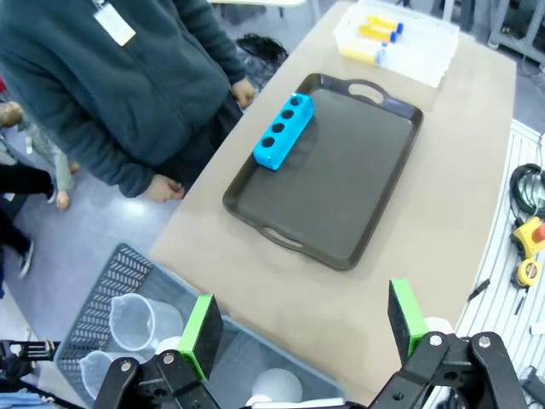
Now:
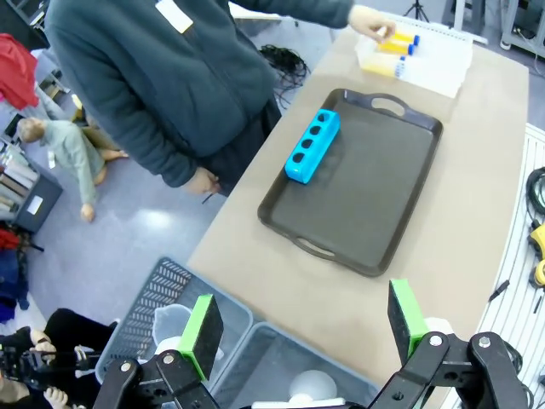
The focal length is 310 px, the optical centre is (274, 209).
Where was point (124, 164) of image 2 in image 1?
hidden
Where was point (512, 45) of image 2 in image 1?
[500, 44]
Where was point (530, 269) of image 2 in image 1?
[512, 269]
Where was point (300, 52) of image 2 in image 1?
[283, 42]
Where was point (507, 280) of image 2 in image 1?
[488, 279]
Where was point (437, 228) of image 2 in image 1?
[413, 221]
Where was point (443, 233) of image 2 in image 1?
[420, 227]
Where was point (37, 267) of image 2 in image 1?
[12, 256]
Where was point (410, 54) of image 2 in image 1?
[392, 41]
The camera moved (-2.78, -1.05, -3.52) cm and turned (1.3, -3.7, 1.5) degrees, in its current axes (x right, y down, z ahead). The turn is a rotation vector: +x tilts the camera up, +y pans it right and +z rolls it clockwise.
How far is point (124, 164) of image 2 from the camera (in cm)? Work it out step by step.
In image 1: hidden, so can't triangulate
Estimated depth ≈ 218.4 cm
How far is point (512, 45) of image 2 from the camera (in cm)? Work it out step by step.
In image 1: (500, 44)
Lens distortion: too large to triangulate
Estimated depth ≈ 164.5 cm
